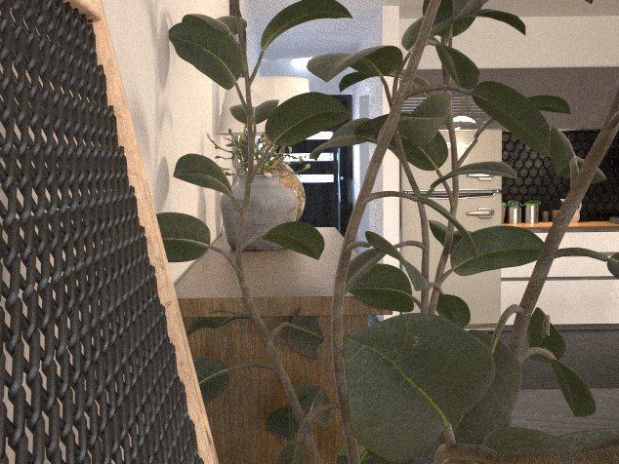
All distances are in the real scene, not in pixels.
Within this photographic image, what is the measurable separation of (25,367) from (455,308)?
3.94ft

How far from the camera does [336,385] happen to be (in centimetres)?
124

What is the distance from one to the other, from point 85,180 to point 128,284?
4.1 inches

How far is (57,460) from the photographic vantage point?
17.6 inches

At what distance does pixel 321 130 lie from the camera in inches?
70.8

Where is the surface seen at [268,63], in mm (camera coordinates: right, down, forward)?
(-493, -2039, 10480)

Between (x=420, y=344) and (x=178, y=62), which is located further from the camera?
(x=178, y=62)

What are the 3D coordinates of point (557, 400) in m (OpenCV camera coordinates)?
(1.48, 1.01, 5.21)

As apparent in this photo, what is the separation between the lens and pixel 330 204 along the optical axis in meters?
10.8

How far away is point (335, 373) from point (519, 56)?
706 cm

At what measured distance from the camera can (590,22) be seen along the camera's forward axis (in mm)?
7821

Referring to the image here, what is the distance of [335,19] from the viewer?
25.5 feet

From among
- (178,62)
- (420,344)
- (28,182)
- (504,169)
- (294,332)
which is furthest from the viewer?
(178,62)

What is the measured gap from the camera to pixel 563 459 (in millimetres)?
586

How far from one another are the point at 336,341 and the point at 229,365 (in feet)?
1.88

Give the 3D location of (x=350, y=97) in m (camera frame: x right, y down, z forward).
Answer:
(0.50, -1.64, 10.60)

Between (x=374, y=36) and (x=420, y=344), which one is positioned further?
(x=374, y=36)

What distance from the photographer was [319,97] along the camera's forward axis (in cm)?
172

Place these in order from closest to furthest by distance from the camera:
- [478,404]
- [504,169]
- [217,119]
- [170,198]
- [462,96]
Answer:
[478,404], [504,169], [170,198], [217,119], [462,96]

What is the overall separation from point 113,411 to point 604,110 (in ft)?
24.7

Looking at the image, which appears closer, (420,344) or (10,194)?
(10,194)

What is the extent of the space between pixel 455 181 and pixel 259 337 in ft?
1.65

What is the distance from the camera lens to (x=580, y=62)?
7.85 meters
